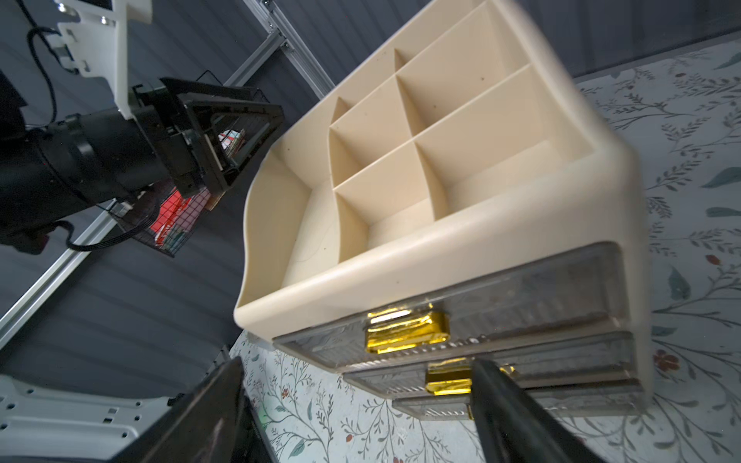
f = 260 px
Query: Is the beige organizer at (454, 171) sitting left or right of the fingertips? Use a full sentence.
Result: The side of the gripper that the beige organizer at (454, 171) is on is the right.
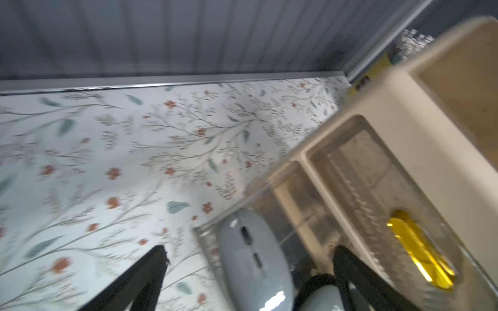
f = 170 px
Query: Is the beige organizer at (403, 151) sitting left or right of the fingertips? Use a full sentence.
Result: The side of the gripper that the beige organizer at (403, 151) is on is the right.
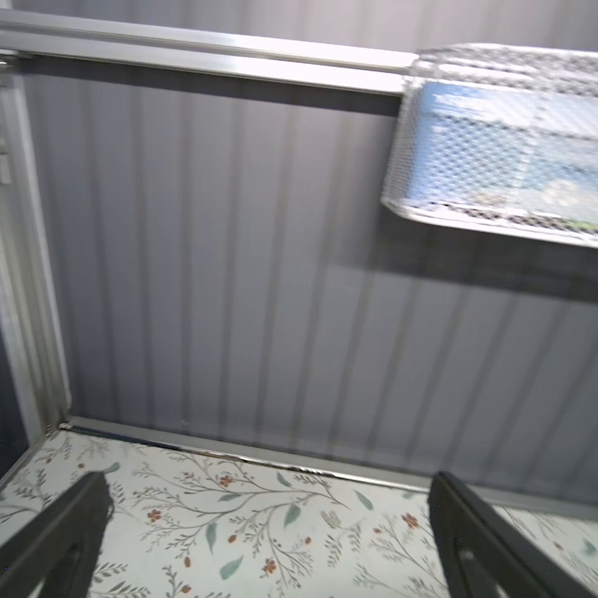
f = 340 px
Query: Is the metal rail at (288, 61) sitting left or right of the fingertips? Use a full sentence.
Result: The side of the gripper that the metal rail at (288, 61) is on is the right.
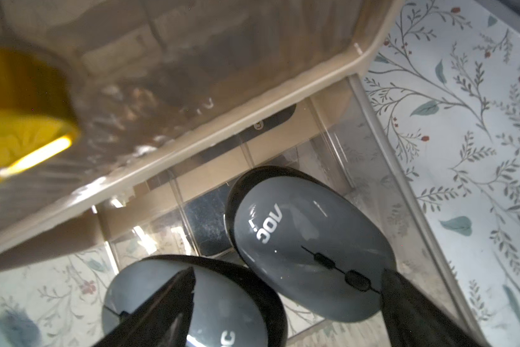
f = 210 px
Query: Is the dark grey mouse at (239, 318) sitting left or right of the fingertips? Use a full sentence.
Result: The side of the gripper that the dark grey mouse at (239, 318) is on is the left.
